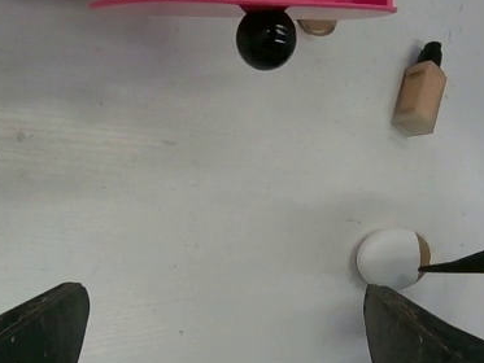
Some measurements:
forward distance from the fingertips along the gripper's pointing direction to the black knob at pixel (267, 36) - 15 cm
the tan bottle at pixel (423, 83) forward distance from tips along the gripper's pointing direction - 36 cm
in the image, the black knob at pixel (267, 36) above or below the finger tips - above
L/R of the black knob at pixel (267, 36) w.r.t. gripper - right
